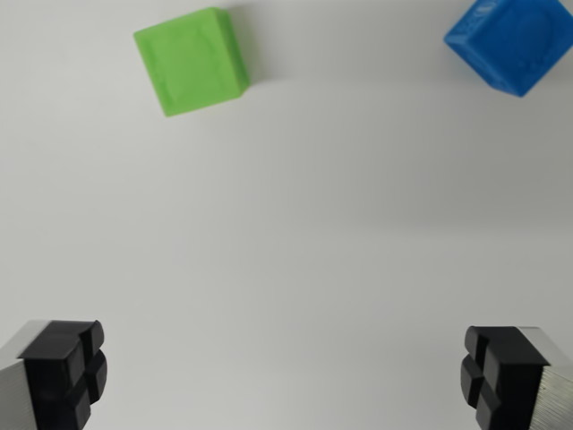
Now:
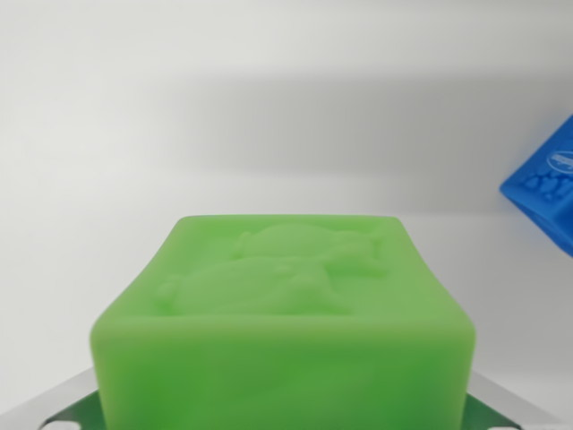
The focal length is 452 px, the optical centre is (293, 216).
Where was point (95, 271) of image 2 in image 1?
[155, 114]
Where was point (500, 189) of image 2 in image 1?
[444, 40]
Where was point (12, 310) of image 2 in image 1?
[96, 144]
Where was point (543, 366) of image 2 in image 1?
[478, 183]
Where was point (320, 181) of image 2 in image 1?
[314, 39]
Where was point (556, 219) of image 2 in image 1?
[470, 41]
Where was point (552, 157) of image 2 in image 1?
[476, 11]
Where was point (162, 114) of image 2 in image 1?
out of view
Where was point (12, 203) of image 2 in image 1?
[95, 62]
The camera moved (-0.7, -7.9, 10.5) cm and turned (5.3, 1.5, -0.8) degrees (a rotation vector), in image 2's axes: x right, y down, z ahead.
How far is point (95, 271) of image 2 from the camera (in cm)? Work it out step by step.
In image 1: (155, 114)
Lens distortion: small
Without the rotation = (155, 114) rotated by (-5.3, -1.5, 0.8) degrees = (146, 155)
Disparity in y = 155 - 271 = -116 px
Pixels from centre = 155 - 216 = -61 px
Depth = (focal length · move down - pixels from centre · move ahead) / disparity = (452 · (-7.9) - (-61) · 10.5) / (-116) = (-3570.8 - (-640.5)) / (-116) = -2930.3 / (-116) = 25.3 cm
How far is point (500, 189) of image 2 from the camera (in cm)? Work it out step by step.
In image 1: (444, 40)
Lens distortion: small
Without the rotation = (444, 40) rotated by (-5.3, -1.5, 0.8) degrees = (429, 90)
Disparity in y = 90 - 189 = -99 px
Pixels from centre = 90 - 216 = -126 px
Depth = (focal length · move down - pixels from centre · move ahead) / disparity = (452 · (-7.9) - (-126) · 10.5) / (-99) = (-3570.8 - (-1323)) / (-99) = -2247.8 / (-99) = 22.7 cm
